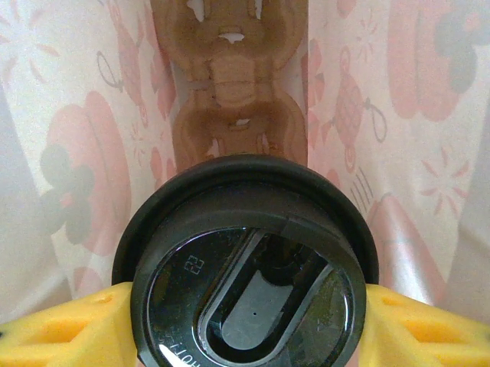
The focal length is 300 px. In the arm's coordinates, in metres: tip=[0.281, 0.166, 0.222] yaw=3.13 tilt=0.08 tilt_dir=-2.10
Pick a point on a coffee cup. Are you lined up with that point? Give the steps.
Coffee cup: at (245, 259)
Going straight down, the gripper lands at: (246, 302)
Error right in the picture ≈ 0.000 m
Error up in the picture ≈ 0.020 m
Picture right, in the arm's axes = (cos(yaw), sin(yaw)) = (cos(3.13), sin(3.13)) = (-1.000, 0.012)
Picture up, in the arm's axes = (-sin(yaw), cos(yaw)) = (-0.012, -1.000)
Move = error right · picture right + error up · picture up = 0.000 · (-1.000, 0.012) + 0.020 · (-0.012, -1.000) = (0.000, -0.020) m
Goal = tip + move = (0.281, 0.166) + (0.000, -0.020) = (0.281, 0.146) m
Length of the move = √(0.000² + (-0.020)²) = 0.02000 m
Lined up (within 0.02 m)? 0.02000 ≥ 0.02, so no
